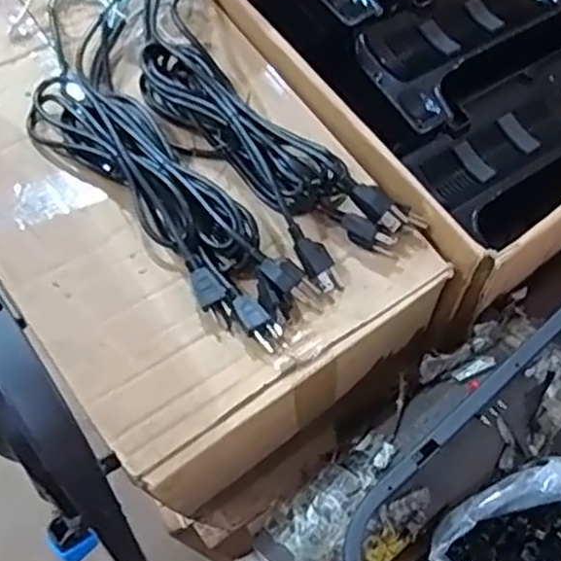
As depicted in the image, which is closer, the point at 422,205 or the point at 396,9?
the point at 422,205

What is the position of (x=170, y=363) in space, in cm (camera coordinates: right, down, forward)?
(-9.5, 7.3, 60.9)

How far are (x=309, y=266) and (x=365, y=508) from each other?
0.217 m

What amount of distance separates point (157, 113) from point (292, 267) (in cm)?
23.7

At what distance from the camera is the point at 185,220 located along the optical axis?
66.2 cm

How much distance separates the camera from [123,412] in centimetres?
58.4

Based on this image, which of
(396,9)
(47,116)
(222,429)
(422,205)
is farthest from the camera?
(396,9)

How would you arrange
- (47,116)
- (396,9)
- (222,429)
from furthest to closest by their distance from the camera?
1. (396,9)
2. (47,116)
3. (222,429)

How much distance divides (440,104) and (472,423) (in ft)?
1.178

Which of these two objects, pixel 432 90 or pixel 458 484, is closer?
pixel 458 484

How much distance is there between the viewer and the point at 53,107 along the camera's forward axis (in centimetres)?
71.6

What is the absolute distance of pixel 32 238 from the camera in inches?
26.40

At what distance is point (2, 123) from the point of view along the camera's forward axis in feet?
2.399

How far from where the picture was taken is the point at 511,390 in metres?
0.629

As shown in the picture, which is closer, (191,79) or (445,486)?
(445,486)

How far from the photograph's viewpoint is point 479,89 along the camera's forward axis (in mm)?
803

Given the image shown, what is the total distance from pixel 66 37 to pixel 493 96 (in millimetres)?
481

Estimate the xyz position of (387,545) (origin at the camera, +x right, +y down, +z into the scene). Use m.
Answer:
(0.095, 0.237, 0.592)

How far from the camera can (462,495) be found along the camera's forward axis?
2.057 ft

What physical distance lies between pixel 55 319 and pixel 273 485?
0.326m

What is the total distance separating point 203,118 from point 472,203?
0.300m

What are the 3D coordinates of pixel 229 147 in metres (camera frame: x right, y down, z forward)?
(-0.048, -0.130, 0.694)

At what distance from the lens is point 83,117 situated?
71.4 cm
